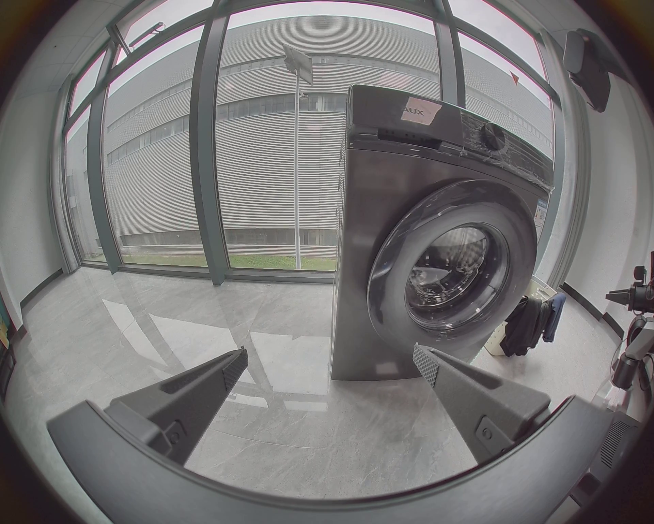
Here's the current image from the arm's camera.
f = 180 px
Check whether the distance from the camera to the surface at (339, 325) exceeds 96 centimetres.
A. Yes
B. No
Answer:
B
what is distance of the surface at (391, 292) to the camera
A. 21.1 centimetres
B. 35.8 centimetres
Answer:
B
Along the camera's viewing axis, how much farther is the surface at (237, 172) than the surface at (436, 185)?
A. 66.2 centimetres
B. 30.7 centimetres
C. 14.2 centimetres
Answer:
A
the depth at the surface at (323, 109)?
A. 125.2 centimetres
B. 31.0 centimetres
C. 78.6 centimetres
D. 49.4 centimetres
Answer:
C
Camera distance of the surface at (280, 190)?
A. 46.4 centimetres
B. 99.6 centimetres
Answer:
B
